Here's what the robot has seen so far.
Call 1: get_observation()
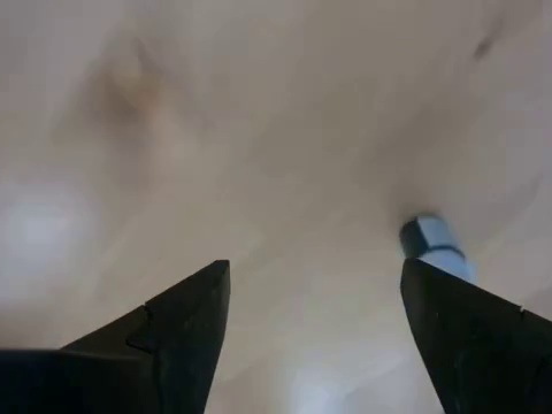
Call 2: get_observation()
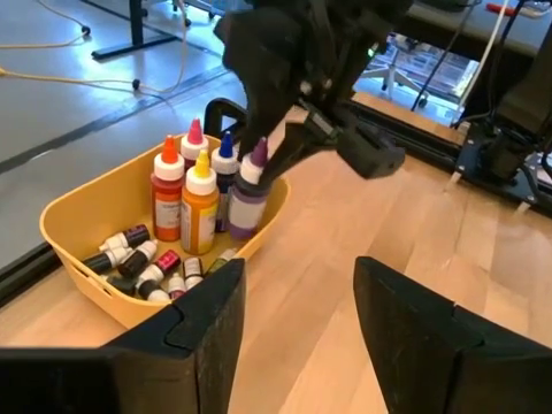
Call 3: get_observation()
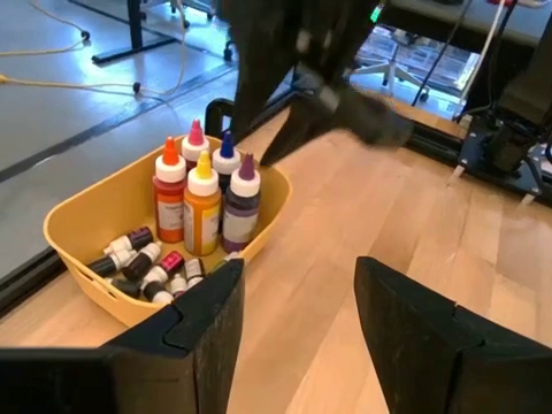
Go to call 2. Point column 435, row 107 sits 2927 millimetres from the camera.
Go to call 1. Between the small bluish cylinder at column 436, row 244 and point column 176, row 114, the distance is 122 millimetres.
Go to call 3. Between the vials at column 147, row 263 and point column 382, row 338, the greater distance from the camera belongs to the vials at column 147, row 263.
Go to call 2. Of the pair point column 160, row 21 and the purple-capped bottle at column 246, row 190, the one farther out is point column 160, row 21.
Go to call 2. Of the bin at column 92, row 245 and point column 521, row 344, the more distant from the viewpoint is the bin at column 92, row 245.
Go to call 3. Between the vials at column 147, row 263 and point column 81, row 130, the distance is 1921 millimetres.
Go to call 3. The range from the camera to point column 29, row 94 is 2150 millimetres.
